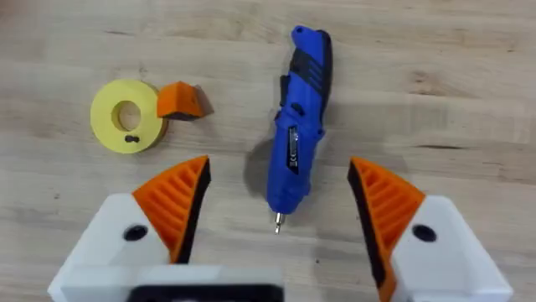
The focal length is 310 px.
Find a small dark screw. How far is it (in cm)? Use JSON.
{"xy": [130, 137], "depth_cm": 35.8}
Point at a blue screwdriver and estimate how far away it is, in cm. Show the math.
Location: (298, 133)
Opposite edges: (286, 214), (313, 30)
Size in the image = sqrt((313 - 286)^2 + (214 - 30)^2) = 186 px
Real size: about 19.9 cm
Distance = focal length * real size / size in the image = 310 * 19.9 / 186 = 33.2 cm
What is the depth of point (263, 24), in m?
0.36
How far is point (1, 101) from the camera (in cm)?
38.9
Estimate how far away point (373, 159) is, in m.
0.36
